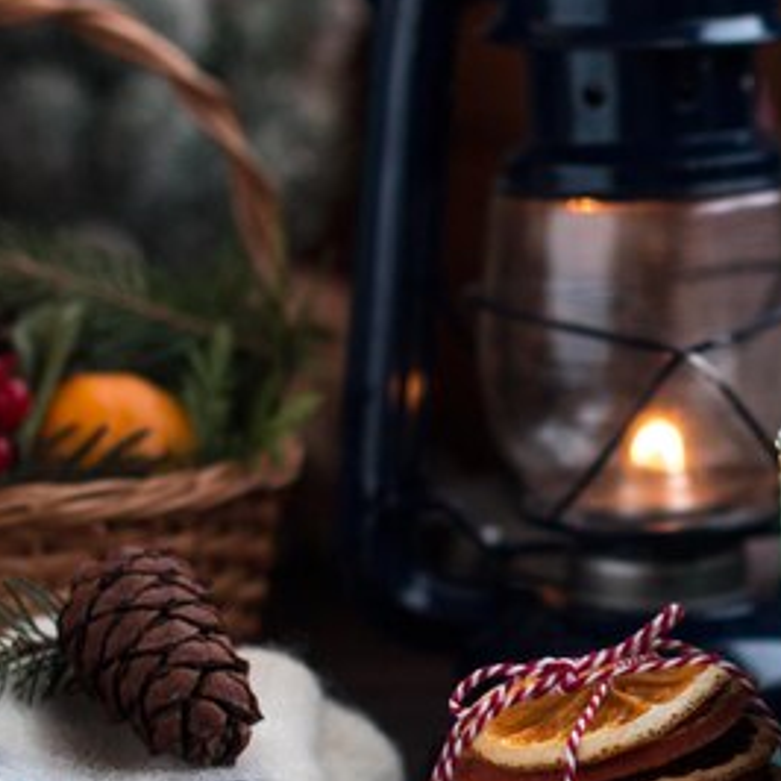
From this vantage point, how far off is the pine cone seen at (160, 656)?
~86.3 centimetres.
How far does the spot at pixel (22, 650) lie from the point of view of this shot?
~88.2 centimetres.
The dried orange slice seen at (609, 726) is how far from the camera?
~81.5 centimetres.
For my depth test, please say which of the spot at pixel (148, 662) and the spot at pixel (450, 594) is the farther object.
The spot at pixel (450, 594).
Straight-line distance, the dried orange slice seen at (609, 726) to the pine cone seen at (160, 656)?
~11.8 centimetres.
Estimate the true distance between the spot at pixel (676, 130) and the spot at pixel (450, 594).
~14.9 centimetres.
